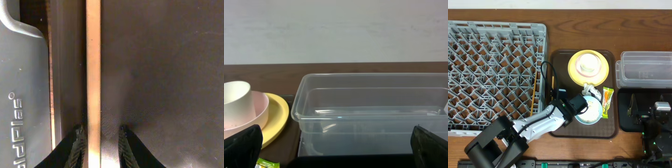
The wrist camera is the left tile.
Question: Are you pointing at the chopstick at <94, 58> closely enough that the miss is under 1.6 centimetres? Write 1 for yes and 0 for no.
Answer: 0

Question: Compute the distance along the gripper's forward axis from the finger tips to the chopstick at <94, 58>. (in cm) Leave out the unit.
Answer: 1.9

